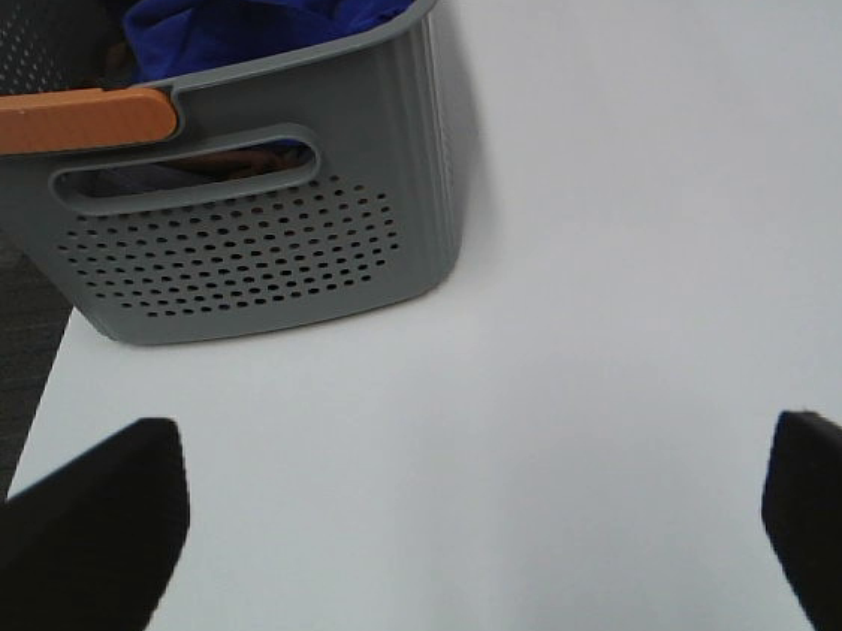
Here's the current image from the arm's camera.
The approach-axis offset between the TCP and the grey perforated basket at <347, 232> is 279 millimeters.
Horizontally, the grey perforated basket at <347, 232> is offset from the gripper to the left.
